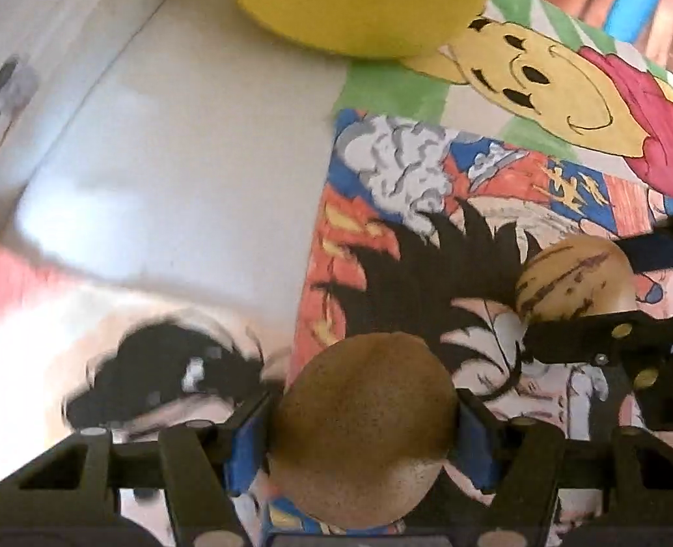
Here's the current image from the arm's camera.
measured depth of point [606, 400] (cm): 19.7
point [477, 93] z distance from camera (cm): 29.1
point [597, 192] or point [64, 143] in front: point [64, 143]
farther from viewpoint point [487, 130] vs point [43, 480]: point [487, 130]
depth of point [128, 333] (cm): 17.3
